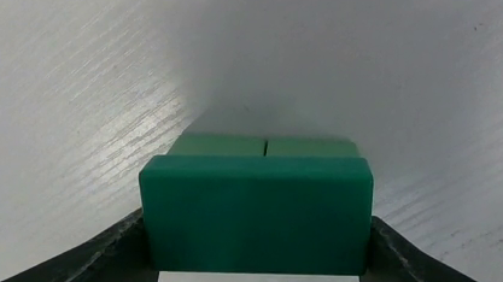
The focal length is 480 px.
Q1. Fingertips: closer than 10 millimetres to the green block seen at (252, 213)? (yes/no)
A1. No

